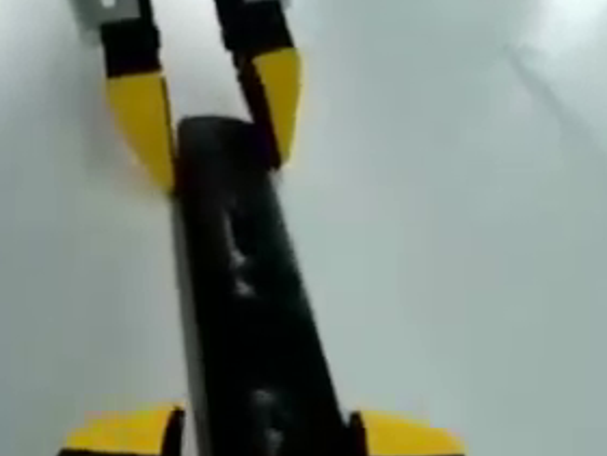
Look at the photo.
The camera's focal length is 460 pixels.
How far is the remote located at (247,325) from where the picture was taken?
about 125 mm
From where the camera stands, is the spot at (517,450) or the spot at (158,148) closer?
the spot at (517,450)
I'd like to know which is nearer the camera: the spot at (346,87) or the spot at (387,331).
the spot at (387,331)
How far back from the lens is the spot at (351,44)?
about 292 mm
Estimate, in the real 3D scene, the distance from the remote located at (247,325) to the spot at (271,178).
about 79 mm
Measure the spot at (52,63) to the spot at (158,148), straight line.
about 135 mm
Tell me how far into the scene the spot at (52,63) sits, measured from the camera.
about 236 mm
